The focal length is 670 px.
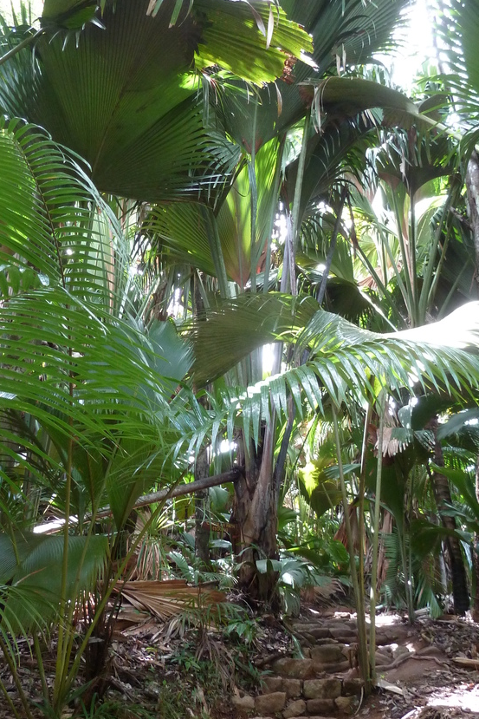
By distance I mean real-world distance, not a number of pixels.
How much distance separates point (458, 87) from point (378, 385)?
1591 millimetres

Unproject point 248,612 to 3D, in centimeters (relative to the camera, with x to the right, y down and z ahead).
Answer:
(5, 145, 390)

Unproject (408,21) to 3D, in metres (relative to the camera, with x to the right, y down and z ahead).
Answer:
(1.10, -2.20, 4.30)

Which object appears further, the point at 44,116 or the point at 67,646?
the point at 44,116

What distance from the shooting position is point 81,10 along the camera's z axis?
9.49 ft

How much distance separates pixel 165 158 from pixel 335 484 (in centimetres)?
477

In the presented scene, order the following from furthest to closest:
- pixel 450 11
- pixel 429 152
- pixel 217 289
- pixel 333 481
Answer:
pixel 333 481 > pixel 217 289 > pixel 429 152 > pixel 450 11

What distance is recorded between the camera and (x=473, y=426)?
17.6 feet

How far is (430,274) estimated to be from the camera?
4602 mm

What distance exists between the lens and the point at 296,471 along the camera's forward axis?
25.6 ft

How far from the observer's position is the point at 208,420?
81.6 inches

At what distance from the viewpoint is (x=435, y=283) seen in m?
4.47

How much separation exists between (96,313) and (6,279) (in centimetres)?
21

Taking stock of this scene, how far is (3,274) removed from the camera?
1357 mm

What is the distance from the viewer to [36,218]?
1541 millimetres

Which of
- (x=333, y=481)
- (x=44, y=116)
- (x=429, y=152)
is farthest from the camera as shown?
(x=333, y=481)

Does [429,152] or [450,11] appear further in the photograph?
[429,152]

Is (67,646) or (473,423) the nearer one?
(67,646)

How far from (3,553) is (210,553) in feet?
8.13

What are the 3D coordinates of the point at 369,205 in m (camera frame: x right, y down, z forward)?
(1.03, -1.23, 5.29)

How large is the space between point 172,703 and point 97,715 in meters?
0.77

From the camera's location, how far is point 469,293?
4.95 metres

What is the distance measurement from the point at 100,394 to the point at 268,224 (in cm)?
298
